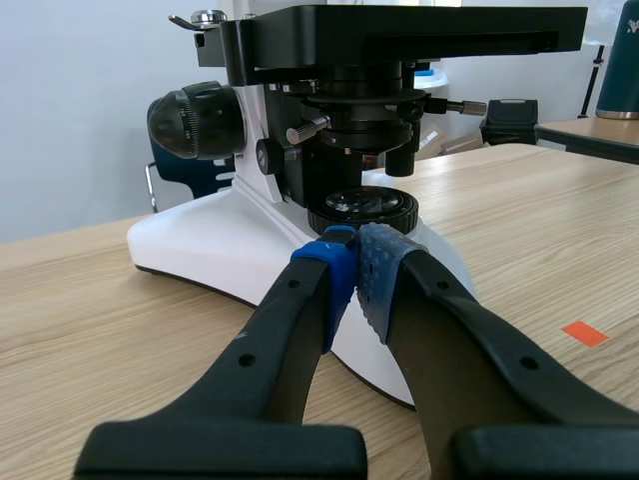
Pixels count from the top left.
Weighing the surface at (50, 298) against the round lamp lens located at (362, 207) for camera distance, the nearer is the round lamp lens located at (362, 207).
The scene depth at the surface at (121, 99) is 103.6 cm.
The depth of the surface at (4, 324) is 27.9 cm.
Between the surface at (495, 95) and the surface at (465, 410), the one closer to the camera is the surface at (465, 410).
The depth of the surface at (90, 114) is 101.0 cm.
From the lens, the surface at (303, 352) is about 8.6 cm away.
Taking depth into account, the surface at (495, 95) and the round lamp lens located at (362, 207) are 218.4 cm apart.
